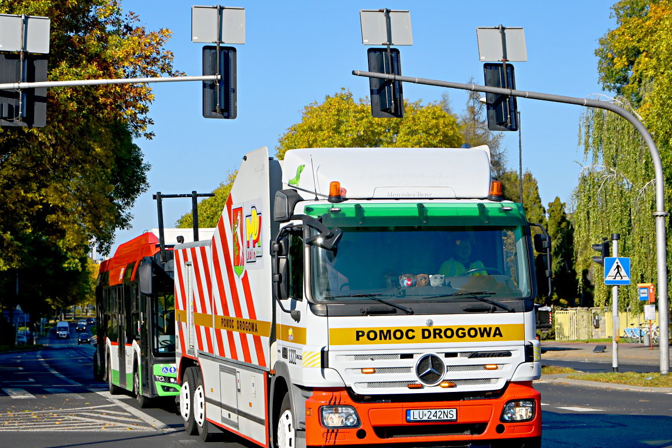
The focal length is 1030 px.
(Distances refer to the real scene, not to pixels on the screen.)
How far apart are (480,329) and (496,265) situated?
690mm

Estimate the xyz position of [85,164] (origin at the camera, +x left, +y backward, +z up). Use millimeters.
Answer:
(6915, -28649, 1626)

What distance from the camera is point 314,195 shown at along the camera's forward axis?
33.9ft

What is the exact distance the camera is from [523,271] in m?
10.0

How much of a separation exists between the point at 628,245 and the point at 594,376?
16.1 metres

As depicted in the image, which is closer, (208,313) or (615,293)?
(208,313)

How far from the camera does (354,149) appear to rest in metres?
10.7

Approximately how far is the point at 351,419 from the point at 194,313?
5872 mm

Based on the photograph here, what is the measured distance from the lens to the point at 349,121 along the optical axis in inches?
2200

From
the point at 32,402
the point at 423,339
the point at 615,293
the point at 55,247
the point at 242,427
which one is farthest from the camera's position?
the point at 55,247

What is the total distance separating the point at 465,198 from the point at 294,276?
201 centimetres

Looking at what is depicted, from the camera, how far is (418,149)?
35.1 ft

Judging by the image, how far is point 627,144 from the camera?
132 feet

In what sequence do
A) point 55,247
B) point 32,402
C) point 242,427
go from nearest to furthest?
point 242,427, point 32,402, point 55,247

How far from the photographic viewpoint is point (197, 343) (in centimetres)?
1459

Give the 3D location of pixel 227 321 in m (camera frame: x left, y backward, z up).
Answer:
(1.33, -12.69, -1.20)

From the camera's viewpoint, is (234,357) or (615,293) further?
(615,293)

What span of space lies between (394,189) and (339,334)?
1.75m

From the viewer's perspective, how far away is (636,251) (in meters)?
39.6

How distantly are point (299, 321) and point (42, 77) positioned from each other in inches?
294

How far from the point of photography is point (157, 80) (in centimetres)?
1683

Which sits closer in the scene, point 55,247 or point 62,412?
point 62,412

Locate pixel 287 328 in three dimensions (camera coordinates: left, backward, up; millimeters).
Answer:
(473, -10110, -1027)
